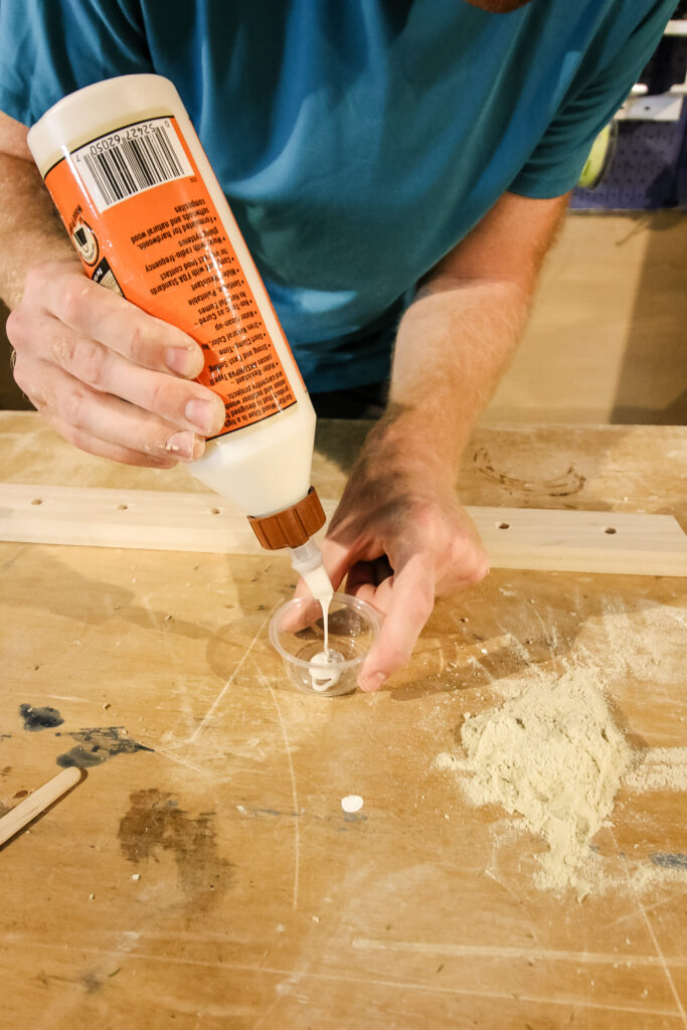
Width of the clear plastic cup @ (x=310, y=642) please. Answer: 52 mm
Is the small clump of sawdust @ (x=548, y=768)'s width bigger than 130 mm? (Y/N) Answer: N
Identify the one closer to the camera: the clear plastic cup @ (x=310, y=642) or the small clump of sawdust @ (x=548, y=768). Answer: the small clump of sawdust
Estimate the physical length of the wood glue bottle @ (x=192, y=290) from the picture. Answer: 208 mm
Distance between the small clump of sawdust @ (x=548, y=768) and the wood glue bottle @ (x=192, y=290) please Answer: 248 mm
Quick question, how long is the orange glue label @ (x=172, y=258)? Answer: 121 mm
